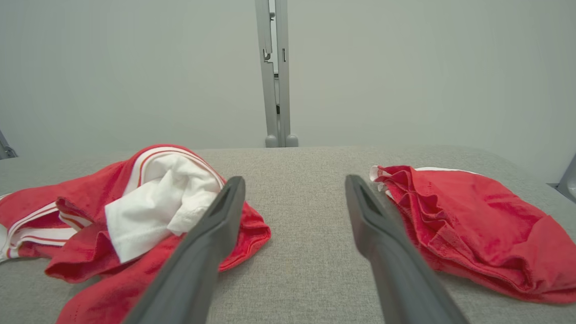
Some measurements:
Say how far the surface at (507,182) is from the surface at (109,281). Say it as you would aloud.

Forty-nine centimetres

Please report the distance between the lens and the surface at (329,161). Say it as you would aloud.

Forty-one centimetres

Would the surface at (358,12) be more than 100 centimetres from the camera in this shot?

No

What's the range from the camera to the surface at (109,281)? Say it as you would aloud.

Seventeen centimetres

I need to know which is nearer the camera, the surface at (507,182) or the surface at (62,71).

The surface at (507,182)

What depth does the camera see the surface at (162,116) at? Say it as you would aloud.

Eighty-one centimetres

